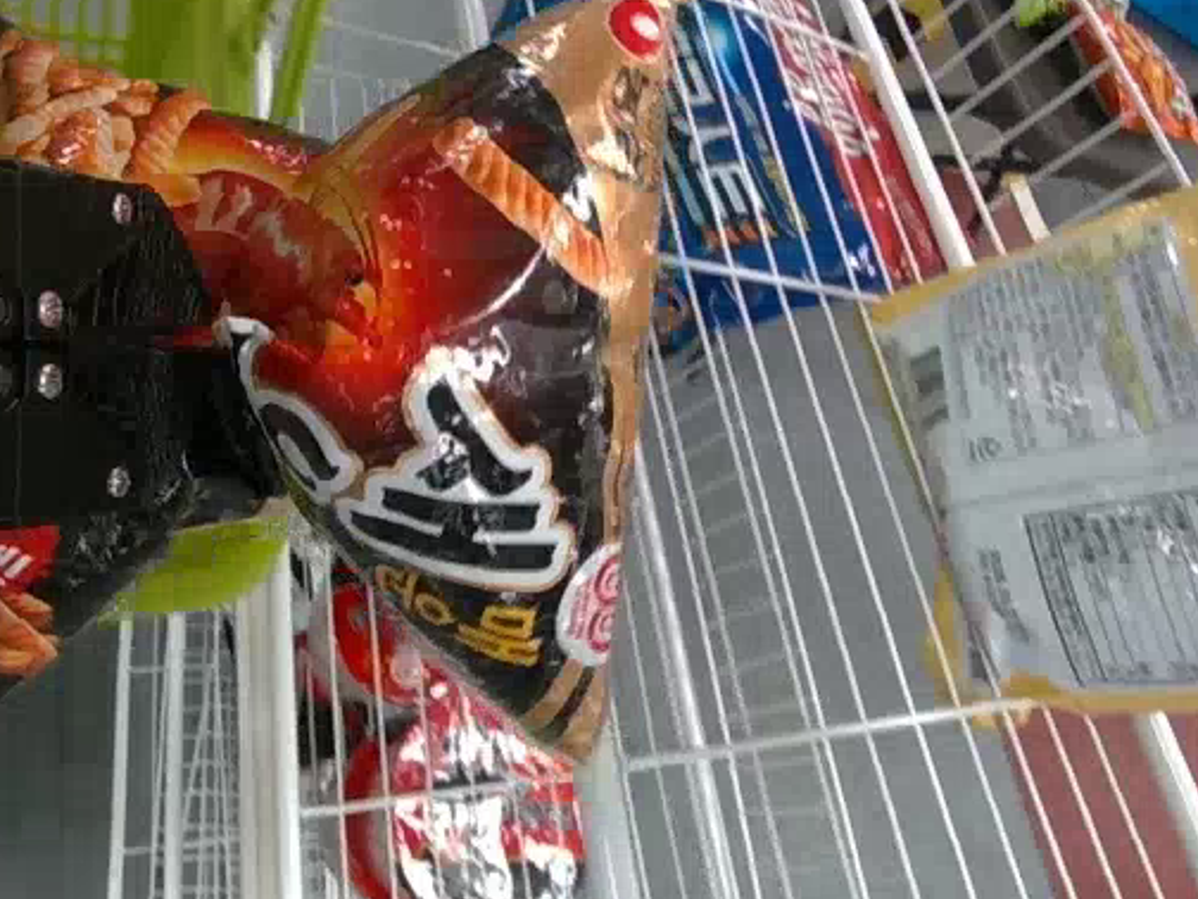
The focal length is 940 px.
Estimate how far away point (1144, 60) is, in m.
1.111
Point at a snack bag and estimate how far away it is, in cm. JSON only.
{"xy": [1082, 379], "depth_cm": 31.2}
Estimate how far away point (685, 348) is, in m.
0.466
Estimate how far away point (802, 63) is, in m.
0.488
